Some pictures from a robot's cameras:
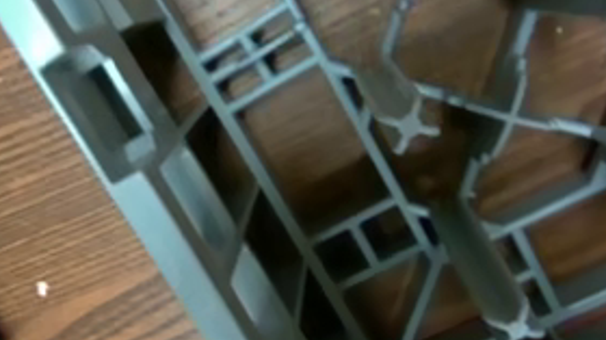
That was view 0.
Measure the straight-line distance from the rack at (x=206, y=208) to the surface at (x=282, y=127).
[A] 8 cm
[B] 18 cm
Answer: A
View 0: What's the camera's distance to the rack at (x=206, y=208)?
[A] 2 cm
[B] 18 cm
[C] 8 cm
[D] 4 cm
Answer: B
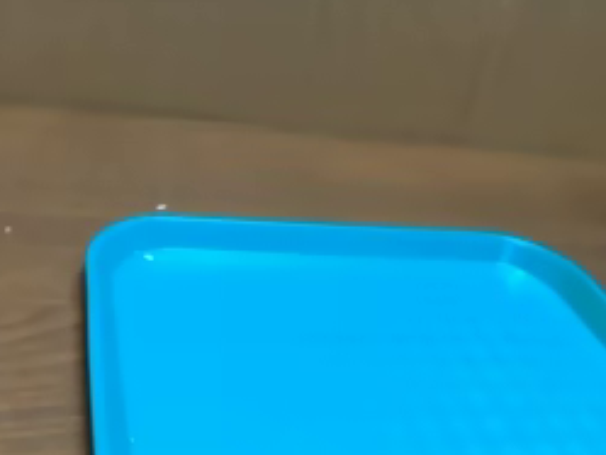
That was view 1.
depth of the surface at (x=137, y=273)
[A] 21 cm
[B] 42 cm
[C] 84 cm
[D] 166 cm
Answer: B
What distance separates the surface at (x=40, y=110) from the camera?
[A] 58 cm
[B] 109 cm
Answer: A
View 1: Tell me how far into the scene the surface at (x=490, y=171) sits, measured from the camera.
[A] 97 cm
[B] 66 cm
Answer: B
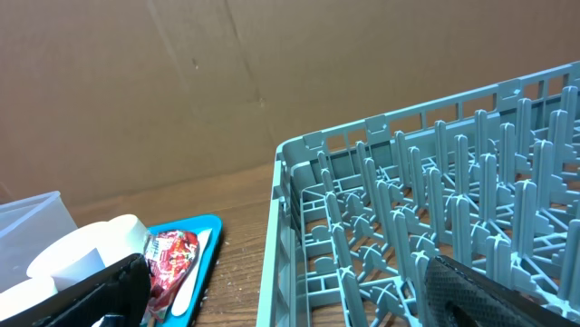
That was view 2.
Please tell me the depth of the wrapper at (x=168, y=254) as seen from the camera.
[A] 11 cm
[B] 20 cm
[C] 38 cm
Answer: C
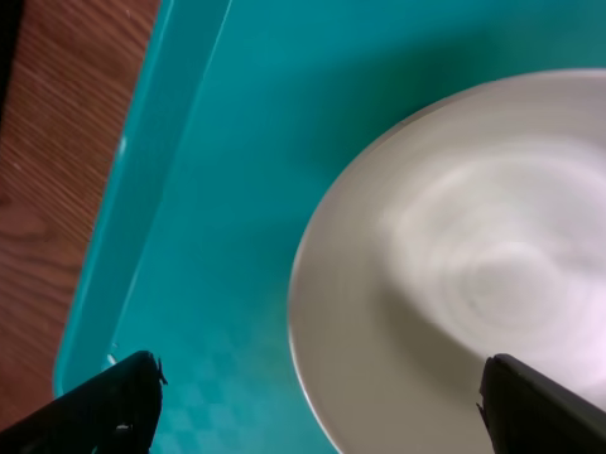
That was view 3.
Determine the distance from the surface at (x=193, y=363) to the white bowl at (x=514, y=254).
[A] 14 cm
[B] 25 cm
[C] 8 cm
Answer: A
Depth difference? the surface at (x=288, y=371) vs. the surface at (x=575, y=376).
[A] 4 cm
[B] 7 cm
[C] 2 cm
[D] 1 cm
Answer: A
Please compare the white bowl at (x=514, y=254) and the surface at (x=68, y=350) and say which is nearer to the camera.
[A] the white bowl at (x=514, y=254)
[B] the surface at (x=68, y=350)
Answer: A
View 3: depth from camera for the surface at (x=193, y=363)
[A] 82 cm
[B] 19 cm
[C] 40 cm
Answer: B
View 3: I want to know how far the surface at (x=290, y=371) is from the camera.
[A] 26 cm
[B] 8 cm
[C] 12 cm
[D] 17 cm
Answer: D
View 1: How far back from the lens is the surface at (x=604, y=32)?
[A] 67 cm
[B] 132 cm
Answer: A
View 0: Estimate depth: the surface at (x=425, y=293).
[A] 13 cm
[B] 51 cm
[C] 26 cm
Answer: C
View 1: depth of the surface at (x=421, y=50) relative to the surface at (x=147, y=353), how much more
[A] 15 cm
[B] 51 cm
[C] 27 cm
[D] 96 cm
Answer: C
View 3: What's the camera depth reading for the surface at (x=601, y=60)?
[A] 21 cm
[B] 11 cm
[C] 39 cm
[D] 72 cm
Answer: B
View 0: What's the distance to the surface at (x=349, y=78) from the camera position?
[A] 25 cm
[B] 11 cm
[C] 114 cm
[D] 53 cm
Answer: A
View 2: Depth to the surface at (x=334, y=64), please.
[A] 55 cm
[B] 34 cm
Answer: A
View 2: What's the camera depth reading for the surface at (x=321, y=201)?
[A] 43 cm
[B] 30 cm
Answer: A
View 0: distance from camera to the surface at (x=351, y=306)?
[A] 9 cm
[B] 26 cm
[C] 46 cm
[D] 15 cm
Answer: B
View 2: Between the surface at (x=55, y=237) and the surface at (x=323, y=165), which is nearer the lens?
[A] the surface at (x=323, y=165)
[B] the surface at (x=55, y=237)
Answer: A
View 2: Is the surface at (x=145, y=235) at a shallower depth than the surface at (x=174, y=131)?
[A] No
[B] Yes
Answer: B
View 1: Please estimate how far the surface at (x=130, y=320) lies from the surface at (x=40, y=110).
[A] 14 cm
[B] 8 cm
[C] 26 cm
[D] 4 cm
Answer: C
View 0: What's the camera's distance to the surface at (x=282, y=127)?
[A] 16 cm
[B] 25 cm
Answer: B
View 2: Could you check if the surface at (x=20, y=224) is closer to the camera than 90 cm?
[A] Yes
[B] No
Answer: A
